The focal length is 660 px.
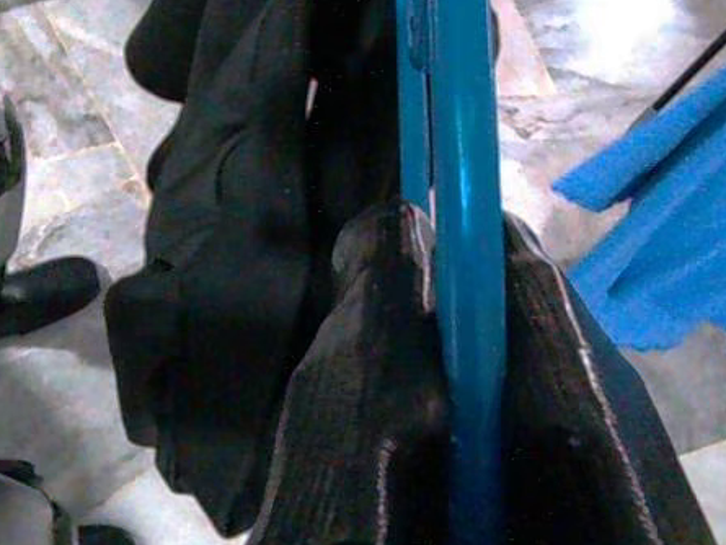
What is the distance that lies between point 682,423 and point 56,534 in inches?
30.52

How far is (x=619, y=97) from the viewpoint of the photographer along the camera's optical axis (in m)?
1.06

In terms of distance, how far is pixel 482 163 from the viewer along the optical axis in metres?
0.06

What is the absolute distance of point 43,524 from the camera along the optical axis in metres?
0.37

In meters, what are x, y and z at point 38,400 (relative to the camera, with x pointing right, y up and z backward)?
(-0.326, -0.128, -0.690)

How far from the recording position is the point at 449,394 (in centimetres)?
6.2

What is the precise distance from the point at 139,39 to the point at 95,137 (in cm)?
51.8

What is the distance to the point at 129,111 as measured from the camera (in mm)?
840

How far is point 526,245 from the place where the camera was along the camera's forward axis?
0.240ft

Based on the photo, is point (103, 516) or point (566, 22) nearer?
point (103, 516)

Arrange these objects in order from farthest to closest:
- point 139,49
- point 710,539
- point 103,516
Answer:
point 103,516 > point 139,49 > point 710,539

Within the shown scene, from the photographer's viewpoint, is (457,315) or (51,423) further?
(51,423)

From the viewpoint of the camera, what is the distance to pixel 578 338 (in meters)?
0.06

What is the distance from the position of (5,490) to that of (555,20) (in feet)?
3.49

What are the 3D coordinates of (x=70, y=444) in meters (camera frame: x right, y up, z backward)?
(-0.289, -0.170, -0.683)

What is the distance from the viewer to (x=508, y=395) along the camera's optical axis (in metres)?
0.06

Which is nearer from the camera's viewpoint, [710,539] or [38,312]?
[710,539]

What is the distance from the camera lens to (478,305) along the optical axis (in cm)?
6.3

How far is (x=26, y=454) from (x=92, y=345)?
0.12 meters

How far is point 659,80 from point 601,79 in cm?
12.1

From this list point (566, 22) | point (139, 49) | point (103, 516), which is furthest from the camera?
point (566, 22)

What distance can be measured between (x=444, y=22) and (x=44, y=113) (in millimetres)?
864

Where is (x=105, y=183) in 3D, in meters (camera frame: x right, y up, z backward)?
(-0.307, 0.107, -0.795)
